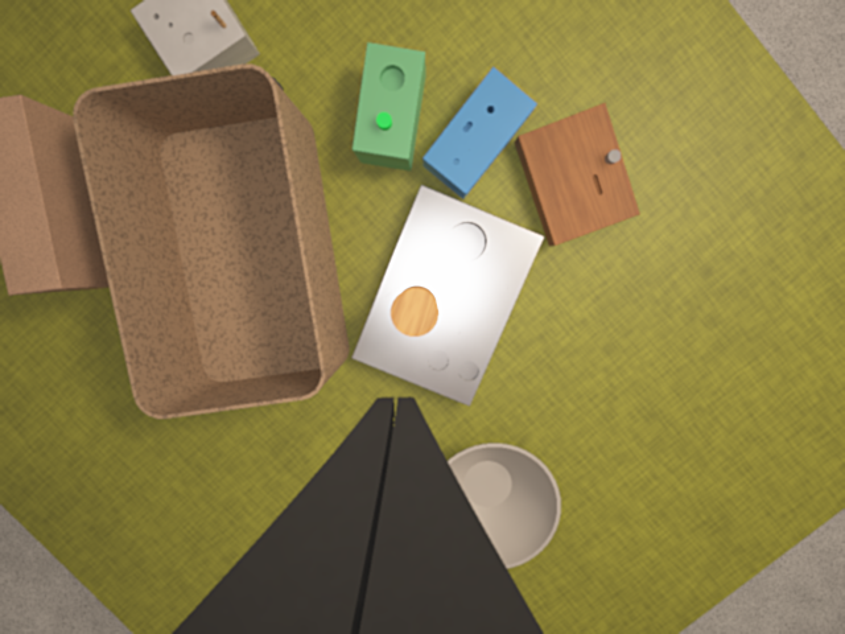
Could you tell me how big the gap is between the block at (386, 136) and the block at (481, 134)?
about 1.2 cm
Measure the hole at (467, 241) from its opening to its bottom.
about 1.8 cm
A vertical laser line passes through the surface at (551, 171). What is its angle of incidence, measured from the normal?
about 0 deg
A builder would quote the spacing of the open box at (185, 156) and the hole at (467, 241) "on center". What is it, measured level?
about 22.4 cm
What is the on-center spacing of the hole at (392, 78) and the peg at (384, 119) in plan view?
about 4.0 cm
